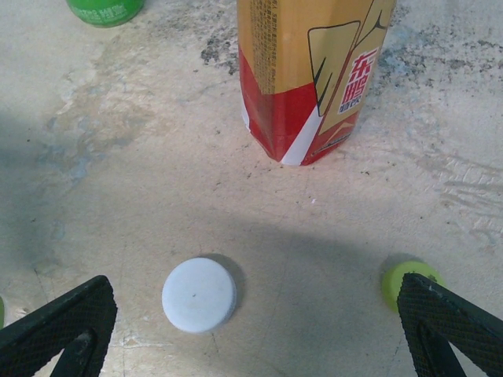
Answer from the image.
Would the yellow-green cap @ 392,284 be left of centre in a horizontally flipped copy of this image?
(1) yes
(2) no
1
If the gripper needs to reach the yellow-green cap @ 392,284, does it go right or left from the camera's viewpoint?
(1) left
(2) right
2
